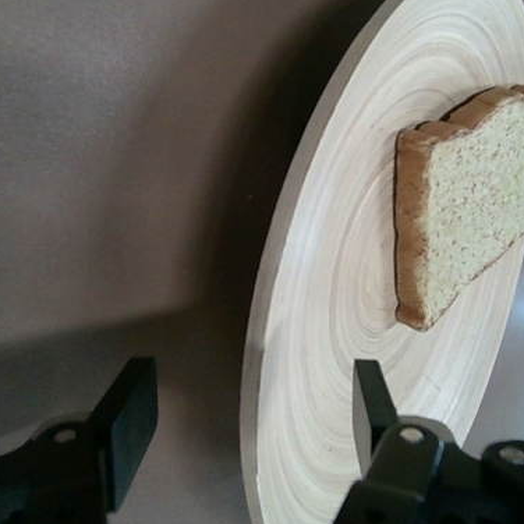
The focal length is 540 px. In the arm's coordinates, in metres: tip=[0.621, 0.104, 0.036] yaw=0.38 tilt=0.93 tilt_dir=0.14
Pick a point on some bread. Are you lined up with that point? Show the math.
Bread: at (473, 170)
Where the gripper would land if lowered straight down: (251, 404)
Error right in the image ~ 0.185 m
Error up in the image ~ 0.038 m
Image right, in the arm's axes = (cos(yaw), sin(yaw)) = (cos(0.38), sin(0.38)) = (0.929, 0.371)
Image up, in the arm's axes = (-sin(yaw), cos(yaw)) = (-0.371, 0.929)
Move = error right * image right + error up * image up = 0.185 * (0.929, 0.371) + 0.038 * (-0.371, 0.929) = (0.158, 0.104) m
Goal = tip + move = (0.621, 0.104) + (0.158, 0.104) = (0.779, 0.208) m
Length of the move = sqrt(0.158**2 + 0.104**2) = 0.189 m
Lined up (within 0.02 m)? 0.189 >= 0.02, so no
